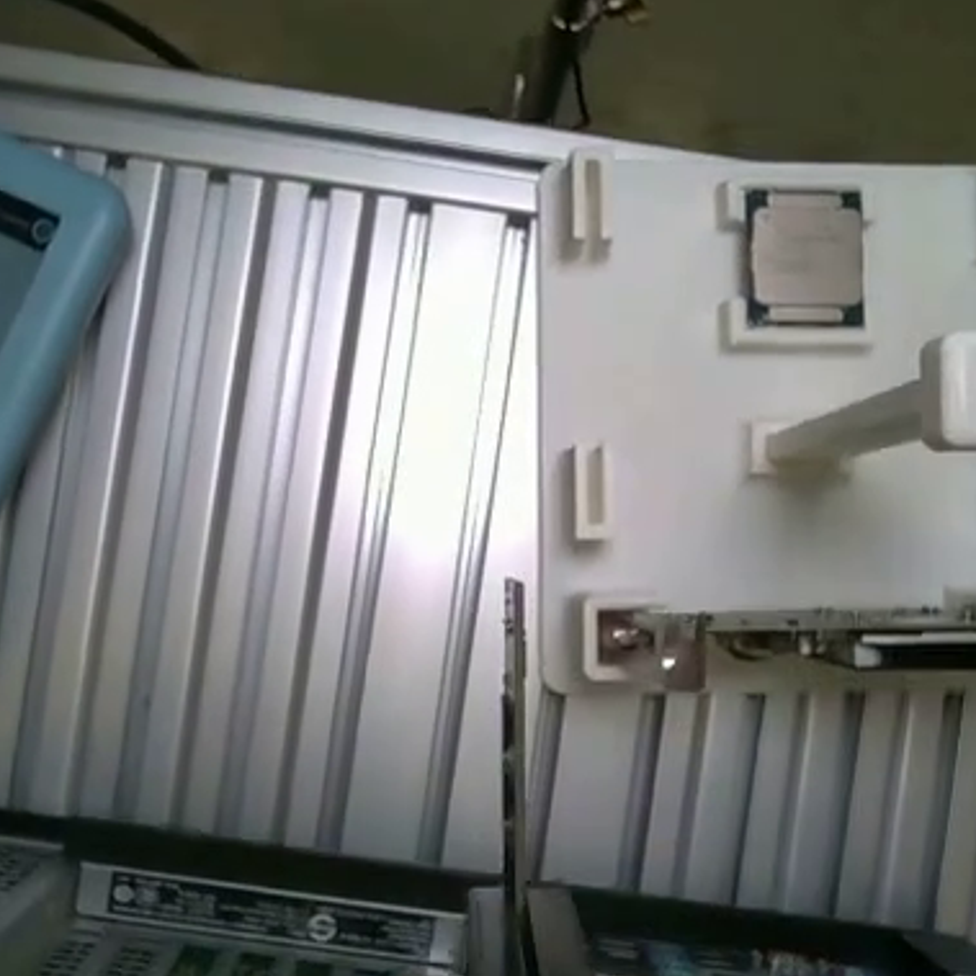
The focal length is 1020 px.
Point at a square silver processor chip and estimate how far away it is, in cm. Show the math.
Location: (804, 235)
Edges: (804, 191), (804, 325)
Apparent span = 325 - 191 = 134 px
Physical span ≈ 5.2 cm
Depth = focal length × physical span / apparent span = 1020 × 5.2 / 134 = 39.6 cm
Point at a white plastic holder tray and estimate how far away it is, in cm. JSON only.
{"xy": [673, 506], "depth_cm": 39.2}
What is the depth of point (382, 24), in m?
1.30
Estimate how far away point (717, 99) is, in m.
1.31
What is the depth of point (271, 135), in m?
0.41
